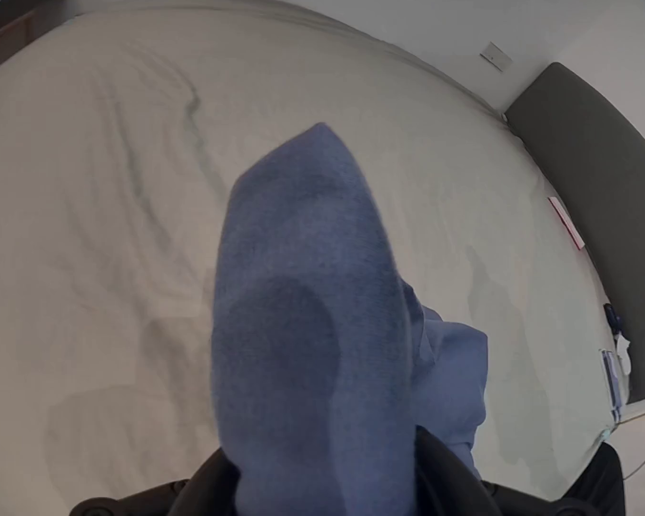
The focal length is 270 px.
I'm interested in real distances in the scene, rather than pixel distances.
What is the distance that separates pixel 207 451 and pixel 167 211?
169mm

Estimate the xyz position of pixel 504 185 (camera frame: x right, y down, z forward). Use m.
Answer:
(0.398, -0.176, 0.505)

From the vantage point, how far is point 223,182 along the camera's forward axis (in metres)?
0.221

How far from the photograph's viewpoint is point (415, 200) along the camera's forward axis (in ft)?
1.022

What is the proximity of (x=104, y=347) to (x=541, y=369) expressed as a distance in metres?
0.457

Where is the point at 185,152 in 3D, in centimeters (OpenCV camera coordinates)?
(-12.7, -10.2, 22.4)

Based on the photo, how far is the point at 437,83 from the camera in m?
0.811

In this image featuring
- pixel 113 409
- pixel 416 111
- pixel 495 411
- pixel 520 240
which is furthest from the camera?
pixel 416 111

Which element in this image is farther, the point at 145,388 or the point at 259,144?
the point at 259,144

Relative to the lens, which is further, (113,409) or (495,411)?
(495,411)

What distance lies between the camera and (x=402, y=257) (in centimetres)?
25.1

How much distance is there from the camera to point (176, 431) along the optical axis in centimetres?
11.6

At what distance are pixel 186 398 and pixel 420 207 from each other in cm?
30.1

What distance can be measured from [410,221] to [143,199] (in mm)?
257

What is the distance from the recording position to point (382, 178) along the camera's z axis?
0.309 metres

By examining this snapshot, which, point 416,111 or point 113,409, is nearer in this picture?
point 113,409

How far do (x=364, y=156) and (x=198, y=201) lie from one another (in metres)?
0.206

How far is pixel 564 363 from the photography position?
291 mm

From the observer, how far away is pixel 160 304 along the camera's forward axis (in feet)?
0.496

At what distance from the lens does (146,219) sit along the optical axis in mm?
177

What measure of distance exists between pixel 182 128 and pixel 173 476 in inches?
11.65

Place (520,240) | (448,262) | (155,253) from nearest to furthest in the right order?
(155,253) < (448,262) < (520,240)

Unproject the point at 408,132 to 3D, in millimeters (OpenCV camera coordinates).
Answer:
(141, -218, 419)
